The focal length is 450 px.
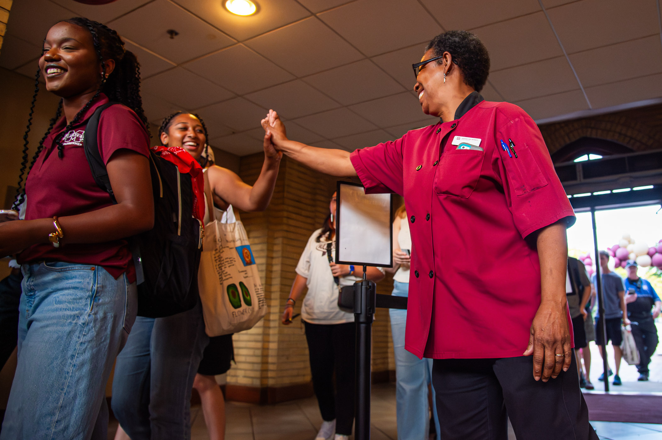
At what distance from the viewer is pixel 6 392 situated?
12.0 ft

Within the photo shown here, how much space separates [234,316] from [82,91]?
1.00 m

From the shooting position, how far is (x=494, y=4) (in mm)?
3236

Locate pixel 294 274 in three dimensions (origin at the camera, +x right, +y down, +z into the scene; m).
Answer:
(-0.51, 0.76, 6.28)

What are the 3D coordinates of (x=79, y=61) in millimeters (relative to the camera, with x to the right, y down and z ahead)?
(-690, -434, 1225)

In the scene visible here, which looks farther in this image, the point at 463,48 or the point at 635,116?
the point at 635,116

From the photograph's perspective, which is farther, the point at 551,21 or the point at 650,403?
the point at 650,403

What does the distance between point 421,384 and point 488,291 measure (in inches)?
68.6

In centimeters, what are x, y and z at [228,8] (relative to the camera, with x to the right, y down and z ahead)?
(-77, -159, 335)

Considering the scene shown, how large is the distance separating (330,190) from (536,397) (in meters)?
6.05

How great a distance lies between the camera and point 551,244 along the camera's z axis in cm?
112

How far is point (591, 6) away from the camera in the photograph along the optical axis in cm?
328

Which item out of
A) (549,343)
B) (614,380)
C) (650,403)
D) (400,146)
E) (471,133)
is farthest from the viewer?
(614,380)

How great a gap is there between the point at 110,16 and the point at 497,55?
322 cm

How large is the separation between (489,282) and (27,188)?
4.06ft

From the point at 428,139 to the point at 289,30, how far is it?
2601mm

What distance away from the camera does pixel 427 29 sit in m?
3.55

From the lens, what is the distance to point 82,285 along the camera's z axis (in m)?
1.03

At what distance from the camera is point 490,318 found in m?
1.16

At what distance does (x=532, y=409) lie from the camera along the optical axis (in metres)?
1.08

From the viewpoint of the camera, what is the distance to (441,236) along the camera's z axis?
1258 millimetres

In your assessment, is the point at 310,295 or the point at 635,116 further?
the point at 635,116

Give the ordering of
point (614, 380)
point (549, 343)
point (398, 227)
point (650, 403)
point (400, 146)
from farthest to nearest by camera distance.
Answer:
point (614, 380)
point (650, 403)
point (398, 227)
point (400, 146)
point (549, 343)
